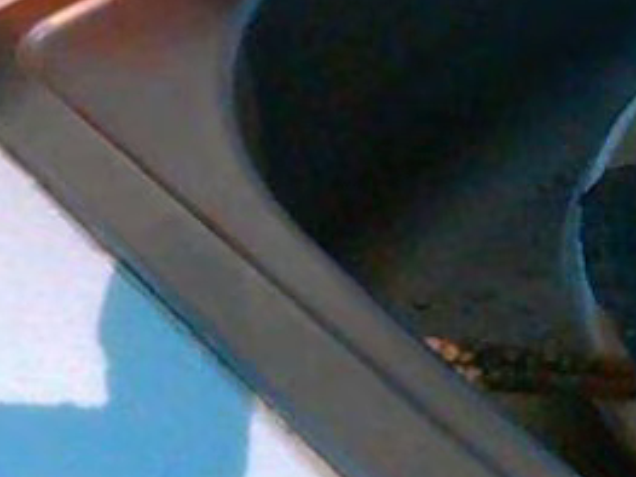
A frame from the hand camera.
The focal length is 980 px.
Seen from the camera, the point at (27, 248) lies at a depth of 9.2 in.
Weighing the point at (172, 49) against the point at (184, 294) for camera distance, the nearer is the point at (184, 294).
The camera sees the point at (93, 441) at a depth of 7.8 in.
